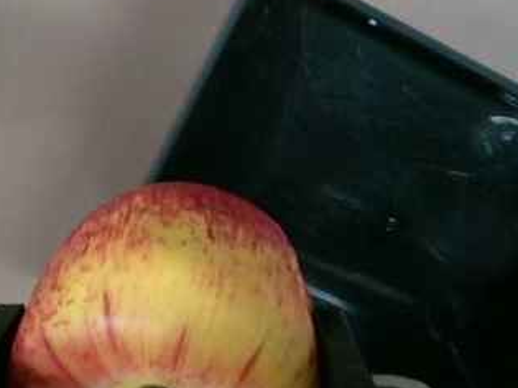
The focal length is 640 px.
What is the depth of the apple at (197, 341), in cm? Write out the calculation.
Physical size ~ 6.3 cm
Edges: (15, 341), (314, 341)
Size in pixels = 314 - 15 = 299 px
Distance from the camera = focal length * physical size / size in pixels = 640 * 6.3 / 299 = 13.5 cm
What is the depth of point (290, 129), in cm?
39.6
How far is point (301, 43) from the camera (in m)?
0.379
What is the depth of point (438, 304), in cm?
42.9
